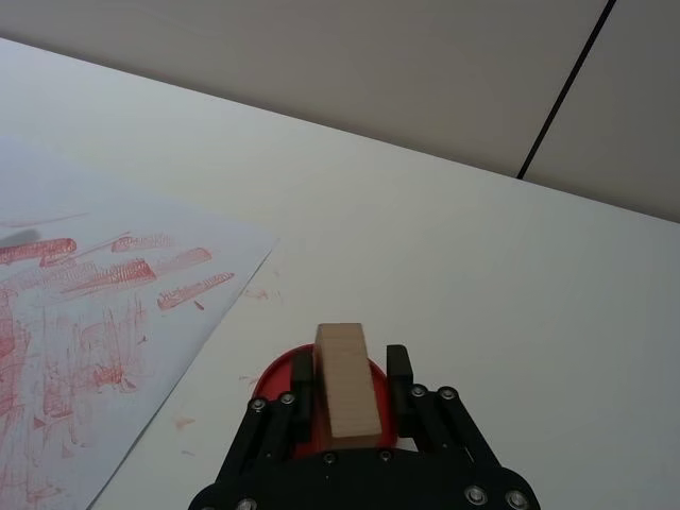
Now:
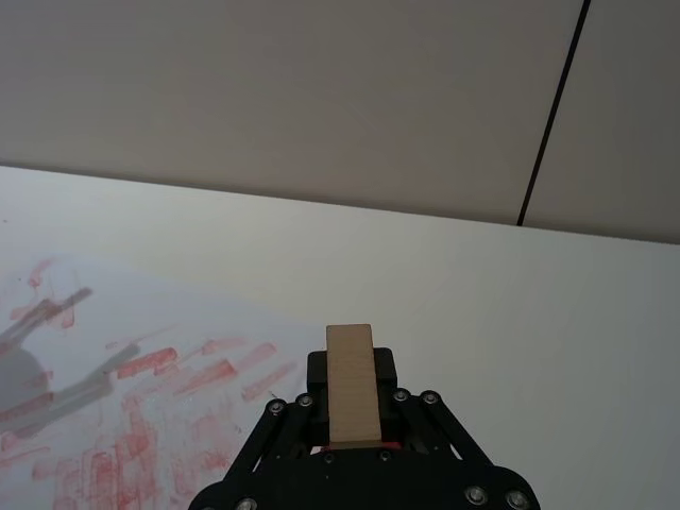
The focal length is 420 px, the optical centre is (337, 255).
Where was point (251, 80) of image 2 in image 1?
out of view
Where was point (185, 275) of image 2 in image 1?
[104, 162]
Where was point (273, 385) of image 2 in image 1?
[201, 294]
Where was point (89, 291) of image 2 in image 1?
out of view
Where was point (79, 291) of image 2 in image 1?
out of view
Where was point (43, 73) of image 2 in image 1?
out of view
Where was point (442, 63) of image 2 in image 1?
out of view
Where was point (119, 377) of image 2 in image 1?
out of view
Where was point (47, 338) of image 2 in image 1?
out of view
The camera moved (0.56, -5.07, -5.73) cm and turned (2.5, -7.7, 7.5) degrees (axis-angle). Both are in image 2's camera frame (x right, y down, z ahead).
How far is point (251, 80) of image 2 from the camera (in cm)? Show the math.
Same point in image 1: out of view, so can't triangulate
Estimated depth ≈ 35.9 cm
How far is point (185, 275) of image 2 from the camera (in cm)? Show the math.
Same point in image 1: (104, 162)
Lens distortion: small
Without the rotation = (104, 162) rotated by (-2.5, 7.7, -7.5) degrees = (166, 212)
Parallax in y = 212 - 275 = -63 px
Pixels from centre = 212 - 255 = -43 px
Depth = (focal length * move down - pixels from centre * move ahead) / parallax = (420 * (-5.07) - (-43) * (-5.73)) / (-63) = (-2129.4 - 246.39) / (-63) = -2375.79 / (-63) = 37.7 cm
